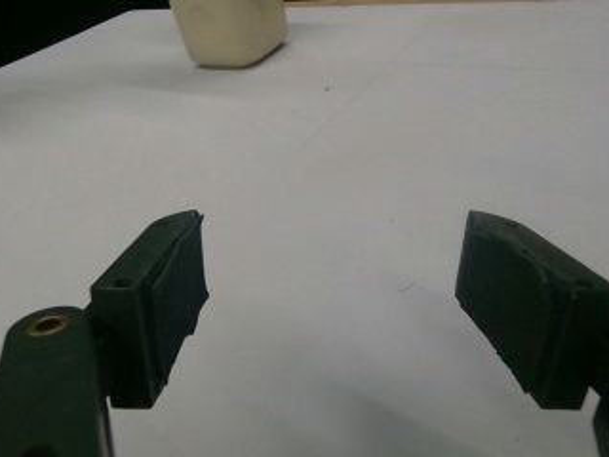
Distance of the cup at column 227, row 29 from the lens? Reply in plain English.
I'd estimate 342 mm.
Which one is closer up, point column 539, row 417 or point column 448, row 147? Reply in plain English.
I'd say point column 539, row 417.
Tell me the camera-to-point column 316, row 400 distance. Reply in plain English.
It's 133 mm away.
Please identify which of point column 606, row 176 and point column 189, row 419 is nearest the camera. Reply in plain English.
Point column 189, row 419 is nearer.
